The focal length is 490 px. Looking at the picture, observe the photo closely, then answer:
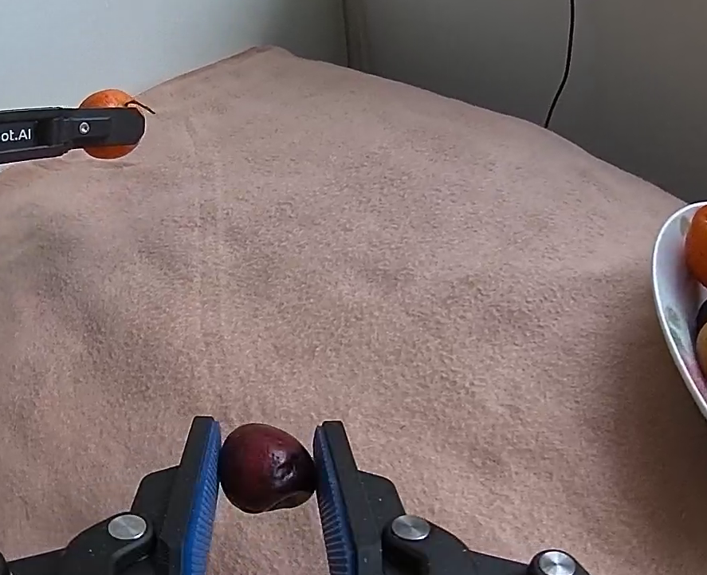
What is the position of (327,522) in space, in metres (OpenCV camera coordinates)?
(-0.004, 0.047, 0.091)

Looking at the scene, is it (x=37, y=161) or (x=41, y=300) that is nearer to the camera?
(x=41, y=300)

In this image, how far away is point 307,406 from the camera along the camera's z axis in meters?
0.176

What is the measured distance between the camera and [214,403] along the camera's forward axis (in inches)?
6.91

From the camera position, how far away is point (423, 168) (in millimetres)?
280

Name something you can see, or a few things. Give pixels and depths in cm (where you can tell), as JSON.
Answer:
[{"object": "small dark red fruit", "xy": [265, 467], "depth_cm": 10.5}, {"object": "tan blanket", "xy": [378, 253], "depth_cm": 23.5}, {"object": "tangerine", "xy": [104, 100]}]

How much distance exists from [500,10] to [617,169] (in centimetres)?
21.4

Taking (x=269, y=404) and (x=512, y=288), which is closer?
(x=269, y=404)

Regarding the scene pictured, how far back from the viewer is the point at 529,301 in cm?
20.8

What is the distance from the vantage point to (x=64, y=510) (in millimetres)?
140

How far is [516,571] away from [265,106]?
0.345 m

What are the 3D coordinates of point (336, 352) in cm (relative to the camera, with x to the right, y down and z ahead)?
(-0.6, 2.6, 19.4)

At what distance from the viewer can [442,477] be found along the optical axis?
15.7cm

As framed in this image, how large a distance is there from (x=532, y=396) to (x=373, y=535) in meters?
0.120

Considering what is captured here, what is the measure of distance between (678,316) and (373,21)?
46.7 cm

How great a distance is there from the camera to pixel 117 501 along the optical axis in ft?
0.476

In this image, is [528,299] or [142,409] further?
[528,299]

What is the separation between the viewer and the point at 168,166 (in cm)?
29.9
